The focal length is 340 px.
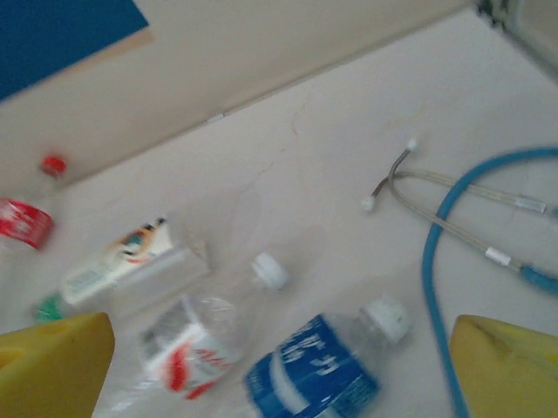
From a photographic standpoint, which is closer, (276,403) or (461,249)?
(276,403)

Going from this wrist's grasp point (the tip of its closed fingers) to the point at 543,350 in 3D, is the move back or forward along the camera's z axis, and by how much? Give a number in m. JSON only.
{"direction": "back", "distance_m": 0.023}

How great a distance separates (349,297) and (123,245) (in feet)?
0.666

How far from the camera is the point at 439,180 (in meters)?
0.301

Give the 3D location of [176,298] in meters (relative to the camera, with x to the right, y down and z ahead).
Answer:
(-0.099, 0.088, 0.336)

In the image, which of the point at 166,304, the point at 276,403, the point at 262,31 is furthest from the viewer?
the point at 262,31

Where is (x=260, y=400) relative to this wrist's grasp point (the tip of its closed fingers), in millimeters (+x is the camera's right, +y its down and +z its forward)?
(-11, 78, 104)

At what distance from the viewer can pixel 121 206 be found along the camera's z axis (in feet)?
1.430

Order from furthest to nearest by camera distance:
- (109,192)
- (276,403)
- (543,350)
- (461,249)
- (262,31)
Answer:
(109,192) > (262,31) > (461,249) > (276,403) > (543,350)

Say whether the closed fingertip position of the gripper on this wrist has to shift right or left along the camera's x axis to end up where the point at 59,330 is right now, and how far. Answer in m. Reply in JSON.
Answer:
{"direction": "left", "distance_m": 0.053}

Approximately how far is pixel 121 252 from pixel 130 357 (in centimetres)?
9.1

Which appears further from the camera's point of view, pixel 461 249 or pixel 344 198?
pixel 344 198

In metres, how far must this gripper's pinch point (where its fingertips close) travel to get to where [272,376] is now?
0.127

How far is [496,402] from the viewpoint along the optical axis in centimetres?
7.6

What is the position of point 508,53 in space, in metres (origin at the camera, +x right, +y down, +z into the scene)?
(0.237, -0.159, 0.347)

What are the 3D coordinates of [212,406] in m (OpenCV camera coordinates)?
(-0.052, 0.159, 0.274)

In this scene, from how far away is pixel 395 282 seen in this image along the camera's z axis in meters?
0.273

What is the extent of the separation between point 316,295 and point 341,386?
0.099 metres

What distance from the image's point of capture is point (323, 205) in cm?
33.2

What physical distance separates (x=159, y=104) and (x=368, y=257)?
34.3cm

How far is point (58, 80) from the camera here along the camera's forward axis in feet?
1.336

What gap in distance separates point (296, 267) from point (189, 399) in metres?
0.133

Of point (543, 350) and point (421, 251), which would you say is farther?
point (421, 251)

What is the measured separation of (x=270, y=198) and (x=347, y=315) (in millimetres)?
144

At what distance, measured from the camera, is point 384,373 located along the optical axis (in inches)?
9.61

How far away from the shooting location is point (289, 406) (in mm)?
192

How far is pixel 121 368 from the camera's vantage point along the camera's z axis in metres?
0.252
